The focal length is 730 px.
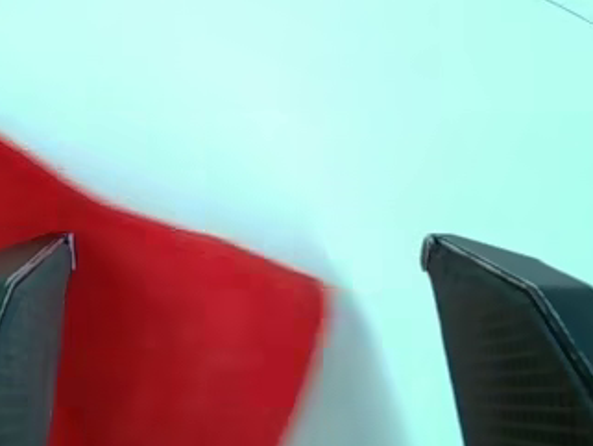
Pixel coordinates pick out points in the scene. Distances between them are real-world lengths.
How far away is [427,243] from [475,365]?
0.023 m

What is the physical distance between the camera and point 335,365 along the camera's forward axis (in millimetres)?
107

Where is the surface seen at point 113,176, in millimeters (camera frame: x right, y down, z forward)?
(-28, -7, 111)

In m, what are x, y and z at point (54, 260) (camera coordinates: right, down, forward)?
(-0.031, 0.005, 0.090)

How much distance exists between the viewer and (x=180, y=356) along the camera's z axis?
102 millimetres

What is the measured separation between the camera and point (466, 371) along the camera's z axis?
95 millimetres

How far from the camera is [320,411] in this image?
104 millimetres

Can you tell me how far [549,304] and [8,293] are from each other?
0.053 metres

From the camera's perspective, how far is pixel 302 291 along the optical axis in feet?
0.361

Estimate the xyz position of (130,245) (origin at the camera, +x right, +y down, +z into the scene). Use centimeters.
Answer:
(-2.5, 0.3, 10.5)

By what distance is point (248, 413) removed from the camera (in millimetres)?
102

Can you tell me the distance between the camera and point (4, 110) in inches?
4.37

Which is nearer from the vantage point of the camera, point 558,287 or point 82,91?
point 558,287

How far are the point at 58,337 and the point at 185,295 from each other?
0.019 m

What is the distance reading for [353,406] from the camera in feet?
0.345

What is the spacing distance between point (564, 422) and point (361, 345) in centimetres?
4.3

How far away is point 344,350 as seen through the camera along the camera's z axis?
0.355 feet

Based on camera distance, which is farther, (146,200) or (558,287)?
(146,200)

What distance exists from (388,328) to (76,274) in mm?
47

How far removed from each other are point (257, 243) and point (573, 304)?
0.164 ft
